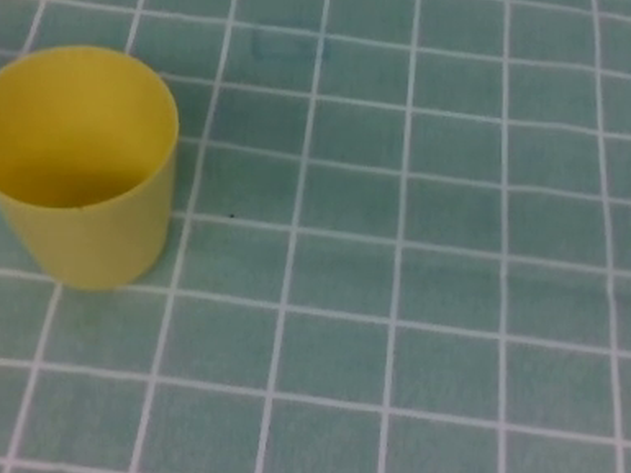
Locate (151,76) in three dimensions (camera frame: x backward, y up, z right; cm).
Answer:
(-38.7, 6.3, -6.4)

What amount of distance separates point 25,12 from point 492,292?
0.28 meters

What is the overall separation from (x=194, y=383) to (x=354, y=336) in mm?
72

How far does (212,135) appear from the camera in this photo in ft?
1.57

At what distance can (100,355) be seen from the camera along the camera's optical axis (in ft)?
1.37

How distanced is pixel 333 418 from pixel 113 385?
0.299 ft

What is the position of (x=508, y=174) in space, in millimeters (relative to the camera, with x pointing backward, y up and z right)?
(-485, 31, 95)

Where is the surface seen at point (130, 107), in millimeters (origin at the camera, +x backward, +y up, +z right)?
(-409, 54, -77)

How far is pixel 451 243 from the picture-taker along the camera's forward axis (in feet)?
1.51

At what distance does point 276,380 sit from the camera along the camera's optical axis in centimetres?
41.9

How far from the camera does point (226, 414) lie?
0.41 meters

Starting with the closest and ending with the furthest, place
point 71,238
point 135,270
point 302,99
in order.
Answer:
point 71,238 → point 135,270 → point 302,99

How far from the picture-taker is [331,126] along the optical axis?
0.49 m

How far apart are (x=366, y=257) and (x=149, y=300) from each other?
0.10 metres

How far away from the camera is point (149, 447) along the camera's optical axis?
400mm

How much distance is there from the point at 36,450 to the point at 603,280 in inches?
10.17

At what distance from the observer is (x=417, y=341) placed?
1.427 ft

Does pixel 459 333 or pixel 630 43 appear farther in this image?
pixel 630 43

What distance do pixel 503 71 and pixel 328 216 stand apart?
0.14 meters

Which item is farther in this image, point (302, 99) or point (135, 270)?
point (302, 99)

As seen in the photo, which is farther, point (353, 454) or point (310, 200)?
point (310, 200)

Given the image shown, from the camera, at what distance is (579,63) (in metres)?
0.53

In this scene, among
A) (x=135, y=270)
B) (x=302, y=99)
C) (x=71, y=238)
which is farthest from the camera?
(x=302, y=99)
